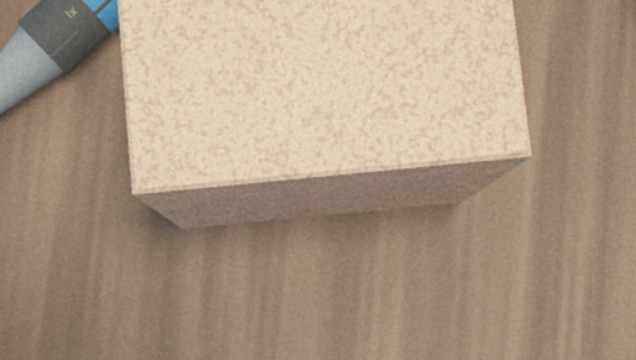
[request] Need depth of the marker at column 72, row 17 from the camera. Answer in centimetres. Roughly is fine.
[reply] 24
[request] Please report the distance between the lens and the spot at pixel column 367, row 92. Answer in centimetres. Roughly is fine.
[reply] 18
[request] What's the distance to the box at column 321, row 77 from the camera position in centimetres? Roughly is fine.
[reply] 18
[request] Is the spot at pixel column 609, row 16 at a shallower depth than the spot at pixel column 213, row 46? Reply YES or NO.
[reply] NO
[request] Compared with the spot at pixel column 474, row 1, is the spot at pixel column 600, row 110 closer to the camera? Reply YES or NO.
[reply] NO
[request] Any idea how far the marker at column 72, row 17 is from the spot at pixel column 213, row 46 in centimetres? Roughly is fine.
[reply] 8
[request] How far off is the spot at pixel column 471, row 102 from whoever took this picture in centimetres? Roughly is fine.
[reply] 18
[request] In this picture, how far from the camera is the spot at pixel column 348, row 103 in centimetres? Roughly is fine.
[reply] 18
